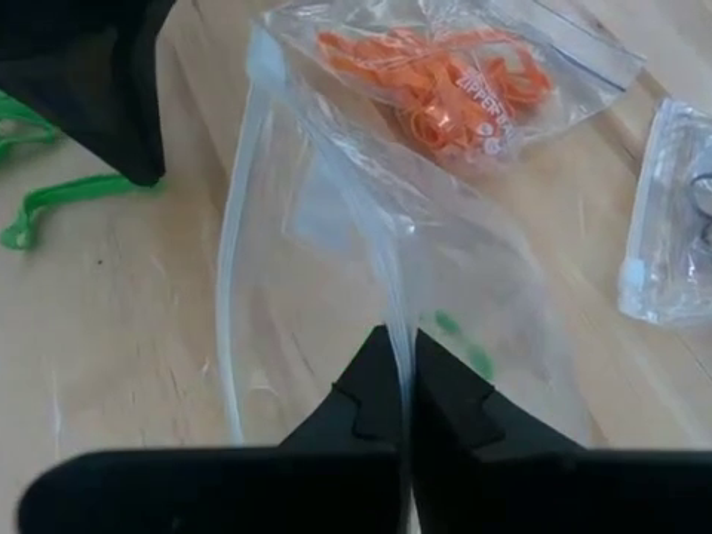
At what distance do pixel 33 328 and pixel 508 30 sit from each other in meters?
0.29

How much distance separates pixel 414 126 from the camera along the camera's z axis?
0.24 m

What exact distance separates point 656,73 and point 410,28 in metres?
0.16

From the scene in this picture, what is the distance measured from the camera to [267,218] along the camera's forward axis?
212mm

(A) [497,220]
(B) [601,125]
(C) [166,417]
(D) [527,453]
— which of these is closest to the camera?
(D) [527,453]

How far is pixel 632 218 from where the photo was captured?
235 mm

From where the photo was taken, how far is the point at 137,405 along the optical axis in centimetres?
18.2

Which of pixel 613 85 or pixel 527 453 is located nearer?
pixel 527 453

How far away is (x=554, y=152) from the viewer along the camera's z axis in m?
0.26

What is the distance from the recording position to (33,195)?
0.21 metres

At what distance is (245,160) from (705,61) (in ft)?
0.98

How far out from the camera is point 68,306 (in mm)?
196

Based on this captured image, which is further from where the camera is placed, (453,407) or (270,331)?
(270,331)

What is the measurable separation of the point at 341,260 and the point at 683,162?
198mm

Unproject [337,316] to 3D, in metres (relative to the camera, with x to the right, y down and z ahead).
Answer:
(-0.008, 0.020, 0.199)

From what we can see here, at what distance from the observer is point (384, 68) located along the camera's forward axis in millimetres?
239

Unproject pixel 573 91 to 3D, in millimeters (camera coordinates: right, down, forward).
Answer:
(127, -103, 278)
